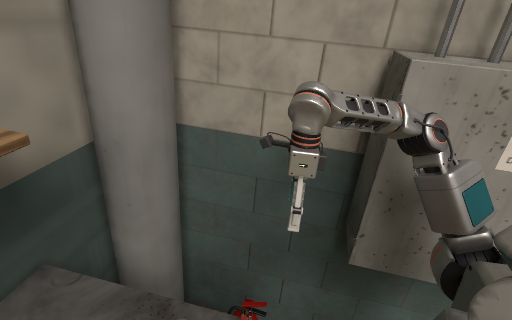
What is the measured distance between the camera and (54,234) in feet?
3.259

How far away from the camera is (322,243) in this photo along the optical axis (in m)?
1.424

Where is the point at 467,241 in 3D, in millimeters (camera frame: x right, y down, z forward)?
(520, 201, 721)

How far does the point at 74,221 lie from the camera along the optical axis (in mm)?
1073

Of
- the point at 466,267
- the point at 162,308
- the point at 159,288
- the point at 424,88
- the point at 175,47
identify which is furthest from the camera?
the point at 159,288

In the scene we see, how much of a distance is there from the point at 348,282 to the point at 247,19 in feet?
4.304

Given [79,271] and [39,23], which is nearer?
[39,23]

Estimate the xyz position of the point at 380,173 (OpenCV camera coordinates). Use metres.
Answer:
(0.397, 0.043, 0.935)

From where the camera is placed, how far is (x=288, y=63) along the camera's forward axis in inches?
43.34

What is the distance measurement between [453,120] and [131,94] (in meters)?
0.991

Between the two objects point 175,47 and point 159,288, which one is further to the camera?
point 159,288

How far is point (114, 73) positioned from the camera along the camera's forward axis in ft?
3.096

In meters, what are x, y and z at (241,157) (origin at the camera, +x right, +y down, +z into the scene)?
(-0.065, -0.011, 1.321)

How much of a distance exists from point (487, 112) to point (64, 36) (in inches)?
48.91

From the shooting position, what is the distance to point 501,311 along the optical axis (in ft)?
0.788

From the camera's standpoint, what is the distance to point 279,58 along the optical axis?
1100 millimetres

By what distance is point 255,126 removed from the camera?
124.1 centimetres

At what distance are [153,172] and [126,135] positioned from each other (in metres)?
0.183

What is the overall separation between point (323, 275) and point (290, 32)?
1170 millimetres

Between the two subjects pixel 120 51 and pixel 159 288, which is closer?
pixel 120 51

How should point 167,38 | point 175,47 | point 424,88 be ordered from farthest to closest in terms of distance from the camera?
point 175,47 → point 167,38 → point 424,88

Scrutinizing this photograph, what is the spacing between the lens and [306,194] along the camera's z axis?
4.352 ft

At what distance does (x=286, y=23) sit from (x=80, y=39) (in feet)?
2.225
